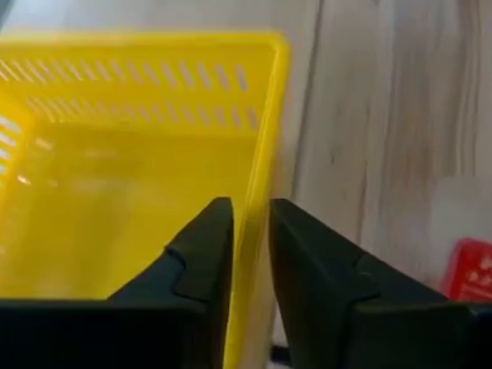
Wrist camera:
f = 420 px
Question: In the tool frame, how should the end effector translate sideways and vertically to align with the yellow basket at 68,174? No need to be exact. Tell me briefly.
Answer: Move 80 millimeters to the left and 23 millimeters down.

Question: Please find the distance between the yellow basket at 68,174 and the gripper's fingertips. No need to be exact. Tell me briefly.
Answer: Estimated at 116 millimeters.

